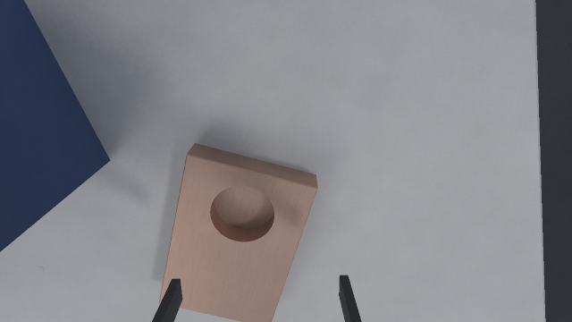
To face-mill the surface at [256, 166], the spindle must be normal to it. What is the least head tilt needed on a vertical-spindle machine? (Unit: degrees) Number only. 90
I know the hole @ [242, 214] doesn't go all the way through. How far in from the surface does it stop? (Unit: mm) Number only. 11
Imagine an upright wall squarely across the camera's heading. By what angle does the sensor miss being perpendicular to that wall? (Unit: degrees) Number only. 22
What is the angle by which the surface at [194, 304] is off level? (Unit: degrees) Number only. 0
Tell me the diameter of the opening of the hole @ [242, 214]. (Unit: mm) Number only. 30
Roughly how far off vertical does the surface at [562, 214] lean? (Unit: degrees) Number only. 90
